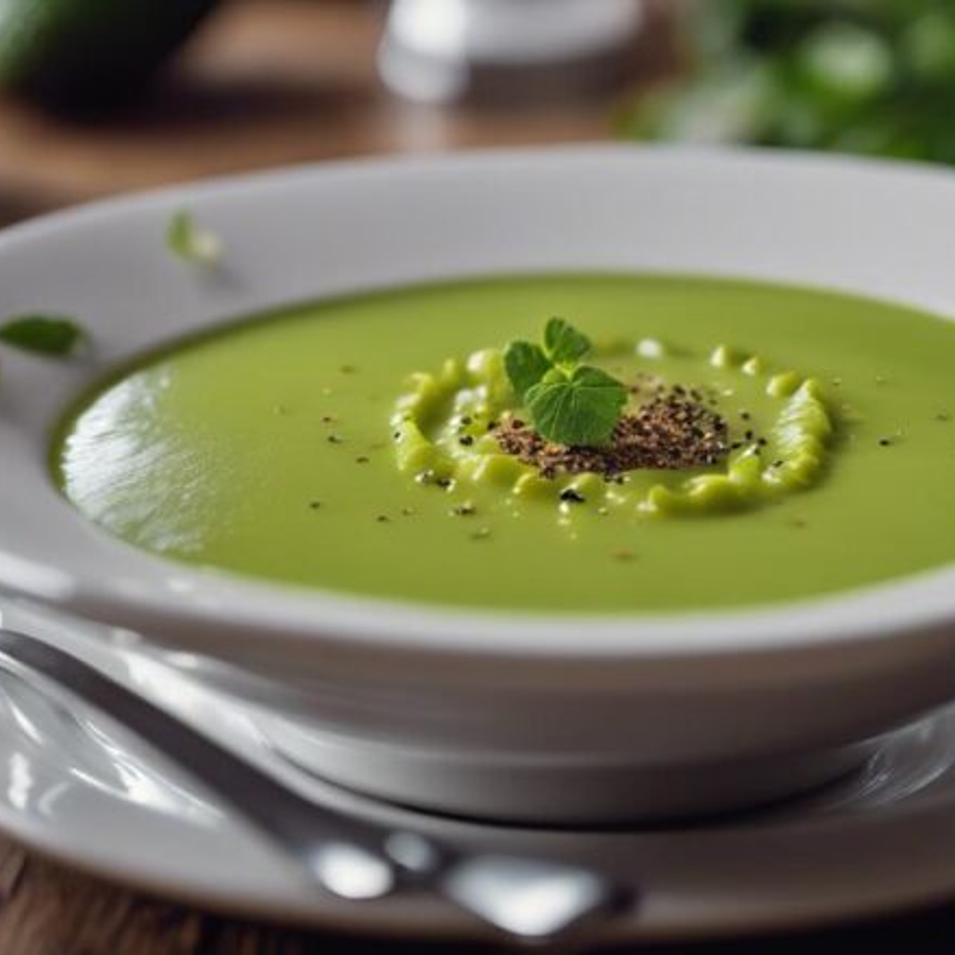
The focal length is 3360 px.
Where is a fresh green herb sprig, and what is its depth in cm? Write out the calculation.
Position in the image: (564, 388)
Edges: (527, 342), (608, 440)
Span in the image = √((608 - 527)² + (440 - 342)²) = 127 px
Real span ≈ 2.2 cm
Distance = focal length × real span / span in the image = 3360 × 2.2 / 127 = 58.2 cm
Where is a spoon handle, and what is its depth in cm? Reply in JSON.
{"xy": [314, 825], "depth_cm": 48.5}
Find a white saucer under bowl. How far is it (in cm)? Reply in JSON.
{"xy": [727, 871], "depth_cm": 48.1}
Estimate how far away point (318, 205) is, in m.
0.70
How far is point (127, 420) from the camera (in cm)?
60.9
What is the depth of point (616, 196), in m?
0.70
